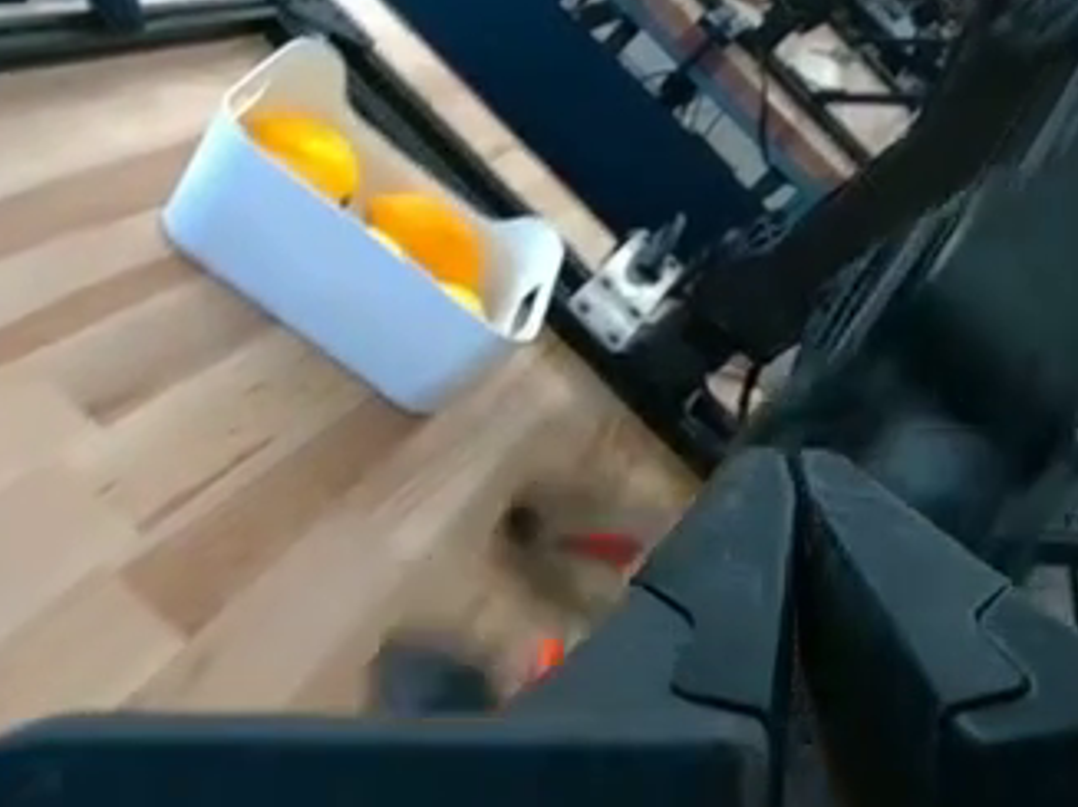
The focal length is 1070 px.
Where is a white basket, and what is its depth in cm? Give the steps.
Pixel: (288, 245)
Edge pixels: (215, 116), (505, 351)
Size in the image = √((505 - 215)² + (351 - 116)²) = 373 px
Actual size ≈ 17.9 cm
Depth = focal length × actual size / size in the image = 1070 × 17.9 / 373 = 51.3 cm
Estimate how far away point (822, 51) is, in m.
2.099
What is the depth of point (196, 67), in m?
0.654
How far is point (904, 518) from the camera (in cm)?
8.7
